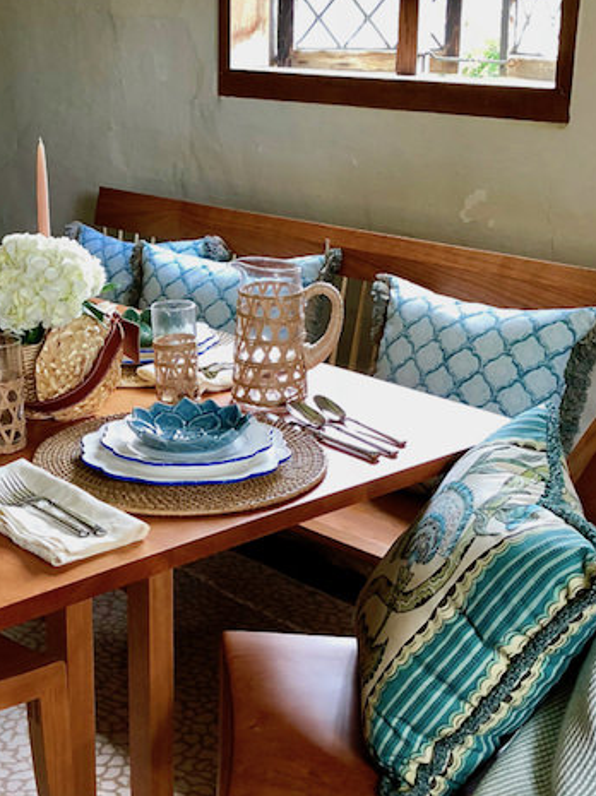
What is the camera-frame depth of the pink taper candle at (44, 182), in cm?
209.8
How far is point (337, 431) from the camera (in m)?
2.041
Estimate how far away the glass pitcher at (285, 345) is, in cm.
212.1
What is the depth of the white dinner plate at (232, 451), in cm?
189.9
